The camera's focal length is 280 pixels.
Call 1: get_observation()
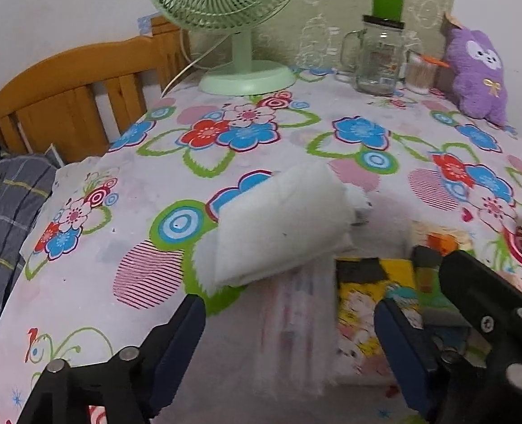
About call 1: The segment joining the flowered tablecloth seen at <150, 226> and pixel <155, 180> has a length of 2.5 in.
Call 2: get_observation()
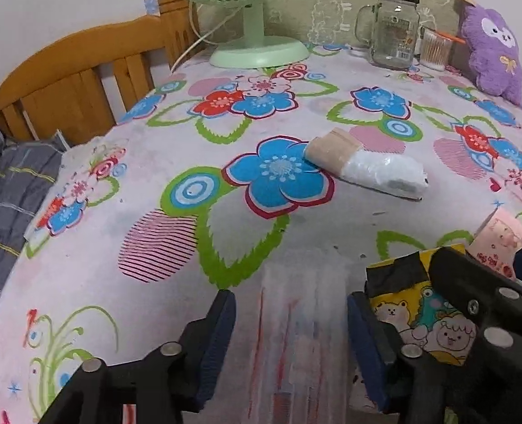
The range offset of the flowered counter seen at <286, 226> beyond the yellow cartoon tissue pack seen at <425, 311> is 2.3 in.
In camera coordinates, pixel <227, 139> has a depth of 9.6 in.
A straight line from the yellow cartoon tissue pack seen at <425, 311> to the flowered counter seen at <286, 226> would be 3.7 in long.
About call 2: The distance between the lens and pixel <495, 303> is 2.1 in.
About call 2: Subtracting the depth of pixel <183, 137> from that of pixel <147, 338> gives -5.0 in.
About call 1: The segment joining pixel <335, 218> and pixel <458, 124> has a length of 14.7 in.
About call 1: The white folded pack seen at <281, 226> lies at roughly 6.3 in from the camera.
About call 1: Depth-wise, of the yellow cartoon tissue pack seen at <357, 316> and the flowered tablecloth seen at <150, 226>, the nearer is the yellow cartoon tissue pack.
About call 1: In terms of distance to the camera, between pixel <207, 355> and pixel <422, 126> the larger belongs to pixel <422, 126>.
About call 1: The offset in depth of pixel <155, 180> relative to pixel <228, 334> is 4.3 in.
